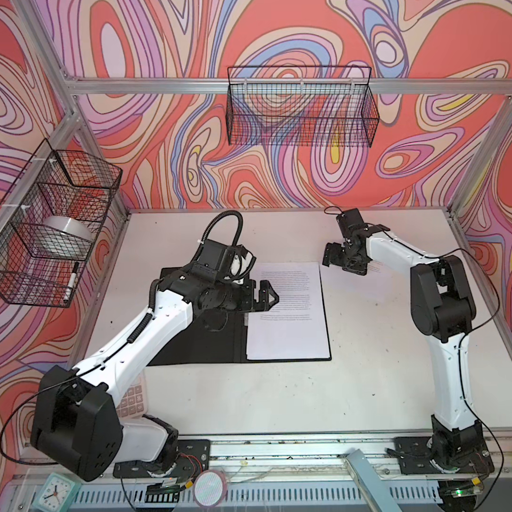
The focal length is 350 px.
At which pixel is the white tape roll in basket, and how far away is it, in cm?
(70, 225), 73.9 cm
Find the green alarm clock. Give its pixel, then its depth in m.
(56, 488), 0.692 m
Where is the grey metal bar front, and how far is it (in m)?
(359, 463), 0.712 m
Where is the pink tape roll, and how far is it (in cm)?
(207, 482), 67.5 cm
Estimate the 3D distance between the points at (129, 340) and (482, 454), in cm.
77.6
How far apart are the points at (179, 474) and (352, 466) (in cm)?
35.8
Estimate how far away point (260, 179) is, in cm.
118.4
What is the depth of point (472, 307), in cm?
61.4
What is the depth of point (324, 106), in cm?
99.9
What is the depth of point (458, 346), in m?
0.619
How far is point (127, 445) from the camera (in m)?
0.532
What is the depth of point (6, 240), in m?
0.678
